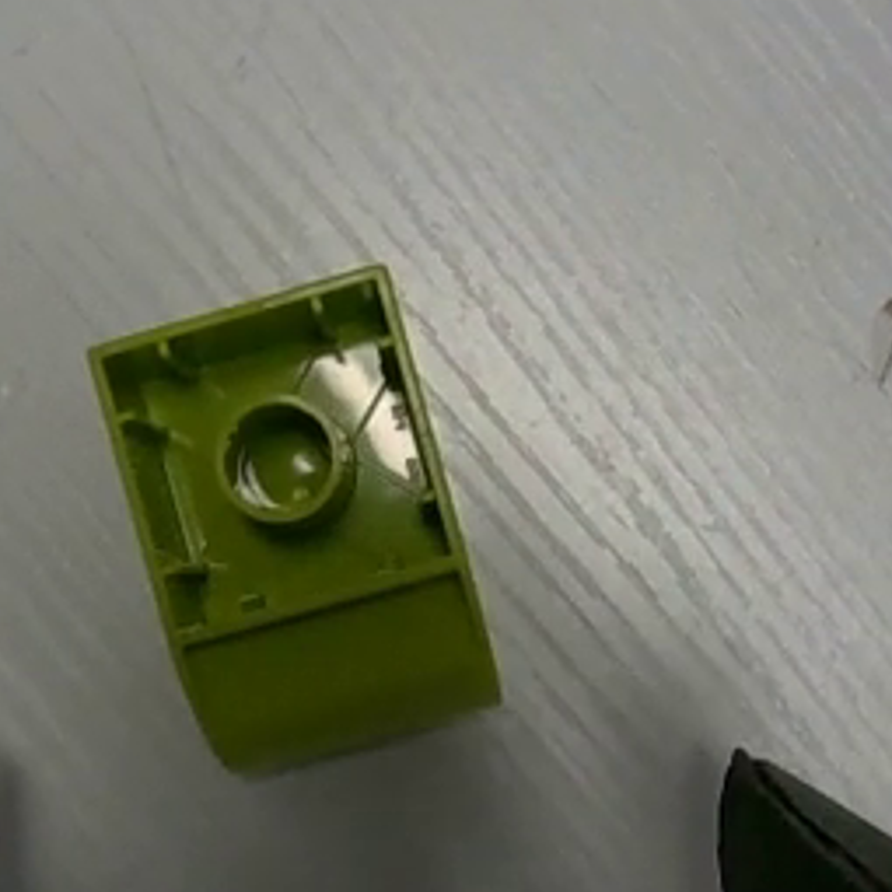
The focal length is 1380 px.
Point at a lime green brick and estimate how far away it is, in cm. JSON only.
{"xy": [271, 421], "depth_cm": 13.9}
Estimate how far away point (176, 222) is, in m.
0.159
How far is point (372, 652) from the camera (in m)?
0.140
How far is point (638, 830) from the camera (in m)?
0.160
